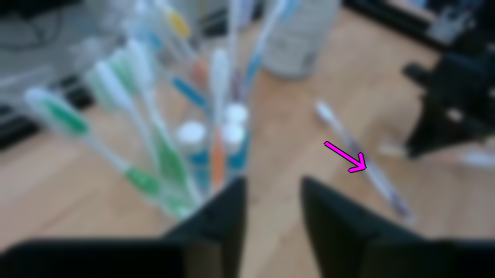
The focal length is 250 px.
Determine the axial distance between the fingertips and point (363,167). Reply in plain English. About 195 mm, forward only.
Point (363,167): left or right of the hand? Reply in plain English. Point (363,167)? right.
